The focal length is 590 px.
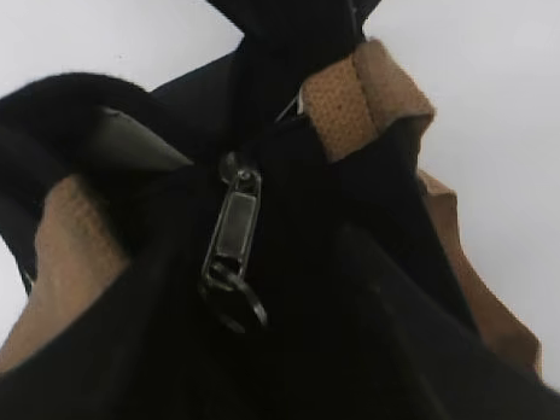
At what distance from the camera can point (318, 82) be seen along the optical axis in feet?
0.463

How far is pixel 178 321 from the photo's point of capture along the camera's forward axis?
11.2 centimetres

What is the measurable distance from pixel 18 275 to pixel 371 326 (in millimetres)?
263

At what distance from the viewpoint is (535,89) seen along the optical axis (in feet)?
1.112

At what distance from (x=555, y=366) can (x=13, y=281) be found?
291 millimetres

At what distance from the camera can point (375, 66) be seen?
0.145 metres

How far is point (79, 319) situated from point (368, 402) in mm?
48

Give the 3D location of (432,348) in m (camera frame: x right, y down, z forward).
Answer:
(0.020, 0.018, 0.081)

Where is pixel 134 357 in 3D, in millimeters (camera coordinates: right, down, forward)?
(-19, 20, 81)

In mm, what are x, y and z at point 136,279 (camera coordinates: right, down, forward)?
(-23, 11, 97)

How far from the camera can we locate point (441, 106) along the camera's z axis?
1.096 feet

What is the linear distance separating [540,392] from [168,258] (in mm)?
61

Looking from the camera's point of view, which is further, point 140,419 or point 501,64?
point 501,64

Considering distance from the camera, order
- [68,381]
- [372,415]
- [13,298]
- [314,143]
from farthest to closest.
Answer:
[13,298] → [314,143] → [372,415] → [68,381]

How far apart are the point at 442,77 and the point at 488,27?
41 millimetres

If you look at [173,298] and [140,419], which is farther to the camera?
[173,298]

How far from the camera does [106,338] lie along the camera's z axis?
8.2 centimetres

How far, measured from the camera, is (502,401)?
0.069 metres

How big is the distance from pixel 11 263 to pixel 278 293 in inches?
8.81

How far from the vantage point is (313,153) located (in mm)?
139

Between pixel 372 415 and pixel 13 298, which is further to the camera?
pixel 13 298

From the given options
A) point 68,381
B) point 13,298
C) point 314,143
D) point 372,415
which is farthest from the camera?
point 13,298

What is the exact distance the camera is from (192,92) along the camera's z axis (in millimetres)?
277
